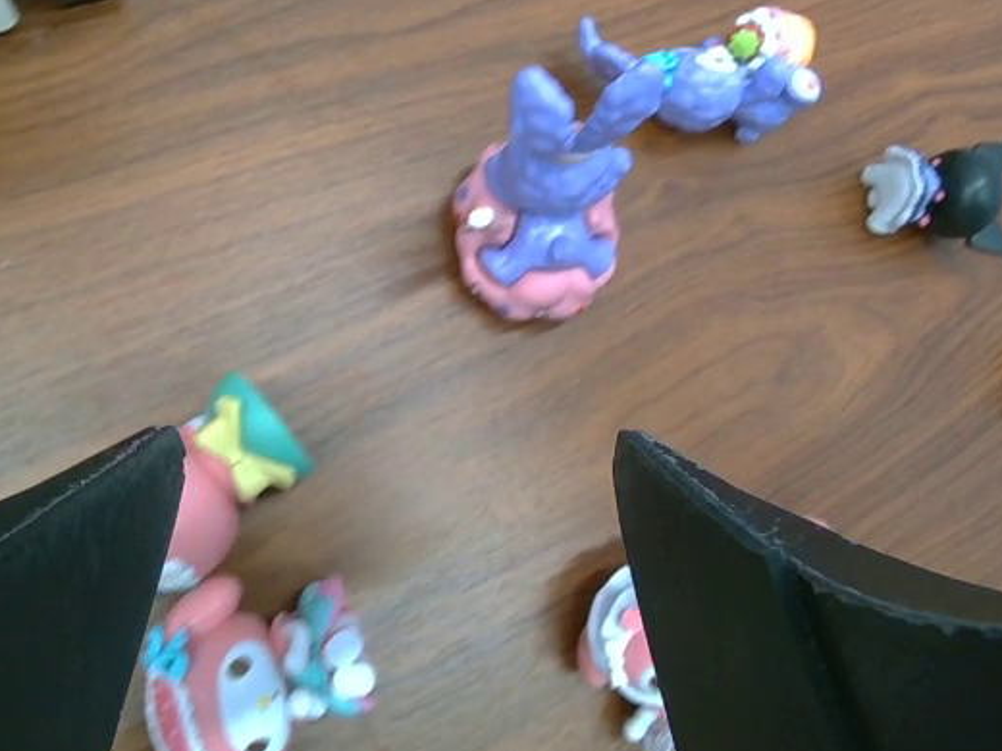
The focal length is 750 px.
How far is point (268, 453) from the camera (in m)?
0.199
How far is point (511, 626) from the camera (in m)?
0.244
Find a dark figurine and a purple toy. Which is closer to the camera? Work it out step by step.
Dark figurine: pixel (947, 193), depth ≈ 29.3 cm
Purple toy: pixel (534, 203), depth ≈ 22.5 cm
Comparison: 22.5 < 29.3
Closer to the camera: purple toy
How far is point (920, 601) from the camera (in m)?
0.069
